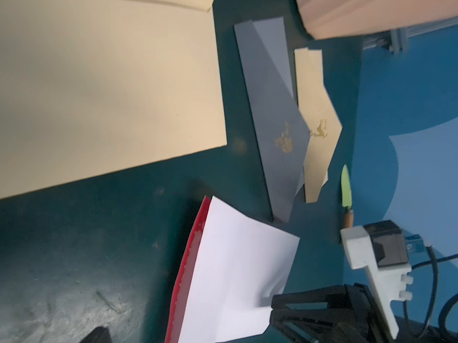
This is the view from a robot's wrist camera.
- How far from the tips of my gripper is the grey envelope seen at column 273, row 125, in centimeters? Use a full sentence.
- The separation between the fingertips and the grey envelope seen at column 273, row 125 measures 21.2 cm.
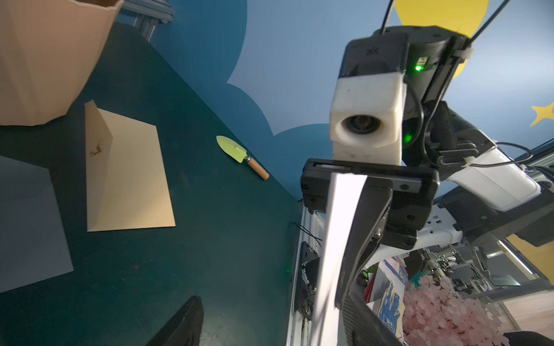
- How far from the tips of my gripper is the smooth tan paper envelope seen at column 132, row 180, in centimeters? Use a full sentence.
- The separation between the fingertips and the smooth tan paper envelope seen at column 132, row 180 measures 31.6 cm.
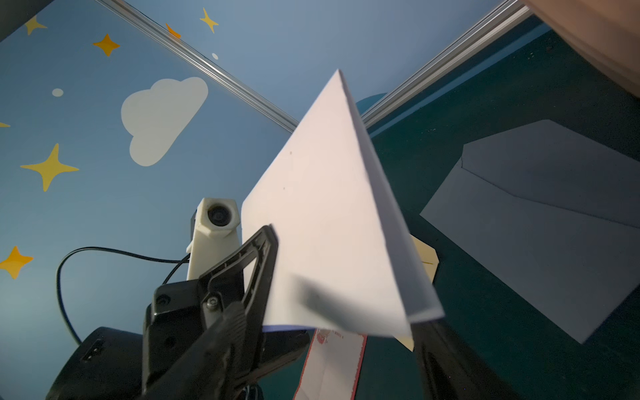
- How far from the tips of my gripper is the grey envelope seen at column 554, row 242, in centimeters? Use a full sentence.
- The separation between the fingertips and the grey envelope seen at column 554, row 242 measures 25.1 cm.
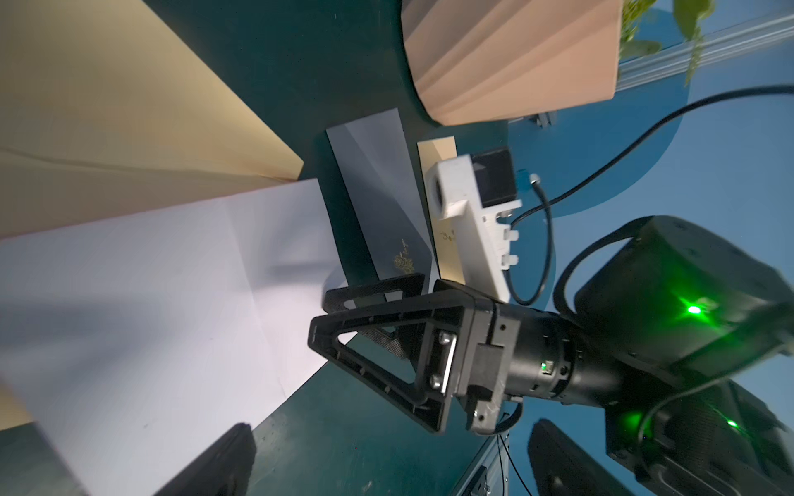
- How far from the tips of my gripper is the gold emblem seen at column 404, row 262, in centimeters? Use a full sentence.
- The separation between the fingertips and the gold emblem seen at column 404, row 262 measures 17.3 cm.
